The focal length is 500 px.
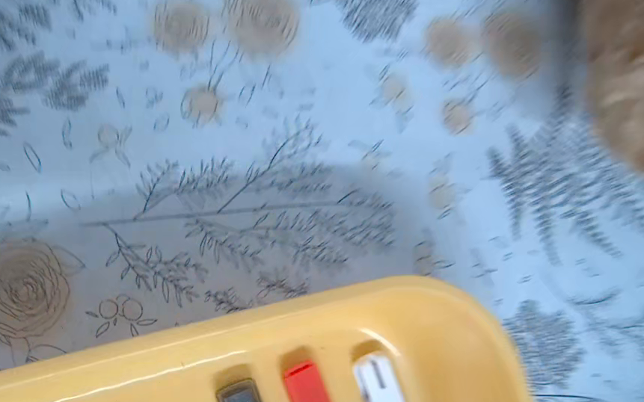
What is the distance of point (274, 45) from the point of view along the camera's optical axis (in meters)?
0.268

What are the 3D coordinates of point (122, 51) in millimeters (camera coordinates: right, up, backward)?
(-96, 66, -237)

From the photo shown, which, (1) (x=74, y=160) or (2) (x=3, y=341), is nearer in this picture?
(2) (x=3, y=341)

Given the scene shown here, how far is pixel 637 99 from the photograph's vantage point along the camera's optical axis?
29.5 centimetres

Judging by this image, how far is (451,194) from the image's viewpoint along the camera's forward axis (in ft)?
0.949

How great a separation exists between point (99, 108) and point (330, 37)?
0.124 metres

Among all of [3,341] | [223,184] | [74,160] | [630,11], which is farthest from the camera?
[630,11]

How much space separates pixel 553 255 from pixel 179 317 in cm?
21.0

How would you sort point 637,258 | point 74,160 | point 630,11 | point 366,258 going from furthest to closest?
point 637,258
point 630,11
point 366,258
point 74,160

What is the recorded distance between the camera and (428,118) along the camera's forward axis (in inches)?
11.54

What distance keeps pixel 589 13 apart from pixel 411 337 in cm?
19.2

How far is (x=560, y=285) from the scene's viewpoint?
304 millimetres

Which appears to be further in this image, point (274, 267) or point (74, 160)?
point (274, 267)

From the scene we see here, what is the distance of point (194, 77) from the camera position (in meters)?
0.248

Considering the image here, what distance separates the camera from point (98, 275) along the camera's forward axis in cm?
21.2

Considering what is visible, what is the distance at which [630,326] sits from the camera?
31.7 centimetres

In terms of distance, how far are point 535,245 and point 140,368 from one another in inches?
8.70

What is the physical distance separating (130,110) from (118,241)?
0.059 meters

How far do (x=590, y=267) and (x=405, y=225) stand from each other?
116 millimetres

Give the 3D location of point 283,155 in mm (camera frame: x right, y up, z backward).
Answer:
(-21, 20, -258)

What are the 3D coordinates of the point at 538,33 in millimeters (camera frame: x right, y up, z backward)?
(119, 87, -331)

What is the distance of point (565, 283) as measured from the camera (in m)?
0.306

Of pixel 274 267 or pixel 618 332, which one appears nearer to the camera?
pixel 274 267
